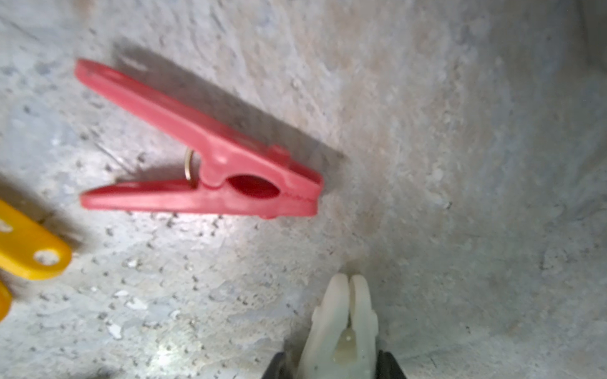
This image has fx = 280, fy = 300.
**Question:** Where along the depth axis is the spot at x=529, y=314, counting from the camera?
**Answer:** About 91mm from the camera.

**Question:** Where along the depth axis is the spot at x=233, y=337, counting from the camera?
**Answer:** About 94mm from the camera.

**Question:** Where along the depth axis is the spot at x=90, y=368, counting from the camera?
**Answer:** About 98mm from the camera.

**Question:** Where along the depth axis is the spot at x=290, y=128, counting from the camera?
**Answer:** About 74mm from the camera.

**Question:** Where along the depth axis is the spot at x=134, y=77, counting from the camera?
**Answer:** About 72mm from the camera.

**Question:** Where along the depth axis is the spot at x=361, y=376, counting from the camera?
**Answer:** About 82mm from the camera.

